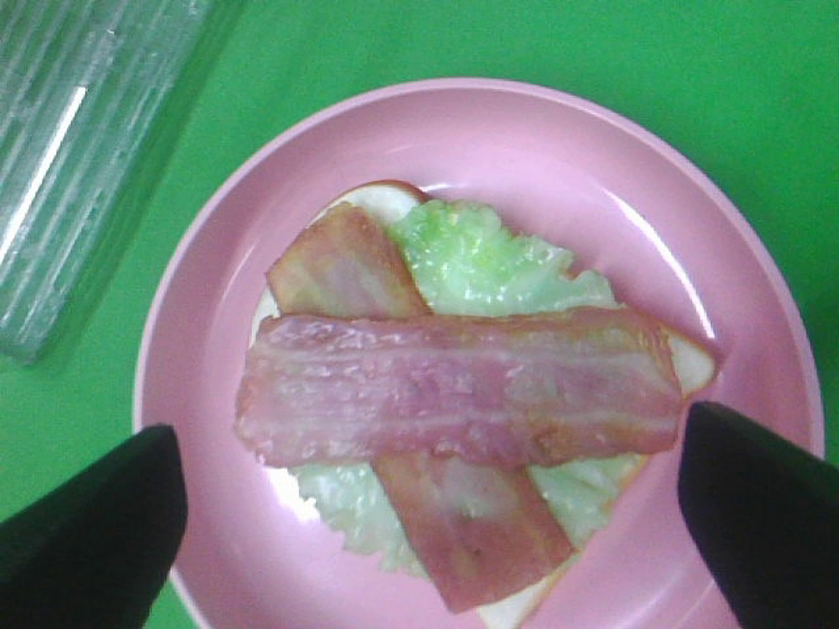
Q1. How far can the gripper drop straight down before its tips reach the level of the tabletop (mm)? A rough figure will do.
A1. 107 millimetres

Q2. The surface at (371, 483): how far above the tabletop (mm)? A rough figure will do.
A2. 31 millimetres

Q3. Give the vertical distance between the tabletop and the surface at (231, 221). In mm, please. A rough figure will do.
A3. 25 millimetres

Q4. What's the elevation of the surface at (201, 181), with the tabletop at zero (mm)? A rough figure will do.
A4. 0 millimetres

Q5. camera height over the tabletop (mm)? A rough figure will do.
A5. 225 millimetres

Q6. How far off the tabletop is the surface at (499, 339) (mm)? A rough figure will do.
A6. 29 millimetres

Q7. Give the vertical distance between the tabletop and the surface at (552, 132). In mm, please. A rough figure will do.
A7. 20 millimetres

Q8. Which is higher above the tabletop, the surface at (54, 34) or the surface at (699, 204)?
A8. the surface at (699, 204)

